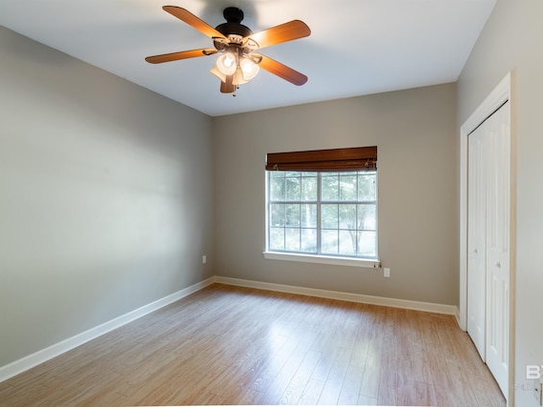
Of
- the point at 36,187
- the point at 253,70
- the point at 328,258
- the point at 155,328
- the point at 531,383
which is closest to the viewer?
the point at 531,383

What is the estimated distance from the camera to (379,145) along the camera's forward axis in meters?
3.23

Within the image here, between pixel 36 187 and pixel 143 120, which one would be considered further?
pixel 143 120

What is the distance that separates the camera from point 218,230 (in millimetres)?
4307

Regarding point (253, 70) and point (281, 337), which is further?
point (281, 337)

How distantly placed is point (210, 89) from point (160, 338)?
2.77 metres

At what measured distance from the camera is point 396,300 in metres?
3.17

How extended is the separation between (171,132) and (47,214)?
1.70 metres

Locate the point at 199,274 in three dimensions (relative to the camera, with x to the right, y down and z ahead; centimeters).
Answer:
(-107, 107, 404)

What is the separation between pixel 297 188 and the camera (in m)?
3.85

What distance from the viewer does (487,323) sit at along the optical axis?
1988 mm

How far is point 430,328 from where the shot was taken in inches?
103

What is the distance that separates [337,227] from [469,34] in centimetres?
239

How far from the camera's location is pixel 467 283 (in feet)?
8.23

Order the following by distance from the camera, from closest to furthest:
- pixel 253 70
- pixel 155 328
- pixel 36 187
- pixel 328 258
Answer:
pixel 253 70, pixel 36 187, pixel 155 328, pixel 328 258

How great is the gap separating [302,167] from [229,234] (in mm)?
1589

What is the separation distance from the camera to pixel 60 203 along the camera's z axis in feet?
8.00

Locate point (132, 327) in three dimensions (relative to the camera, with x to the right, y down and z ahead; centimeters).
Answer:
(-148, 132, 288)

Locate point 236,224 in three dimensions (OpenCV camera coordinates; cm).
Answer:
(-54, 33, 417)

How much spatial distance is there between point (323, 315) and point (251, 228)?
5.46 feet

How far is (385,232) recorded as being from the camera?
3.23m

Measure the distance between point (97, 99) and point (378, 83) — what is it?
298 cm

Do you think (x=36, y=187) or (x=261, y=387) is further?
(x=36, y=187)
